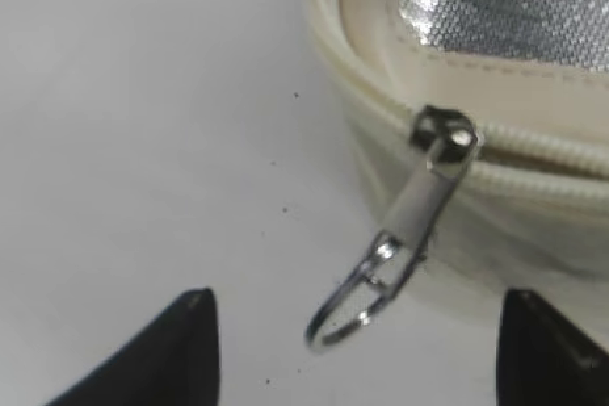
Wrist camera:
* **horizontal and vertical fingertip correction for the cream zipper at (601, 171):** 3.7 centimetres right, 3.9 centimetres up
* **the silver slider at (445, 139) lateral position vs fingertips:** 1.4 centimetres right
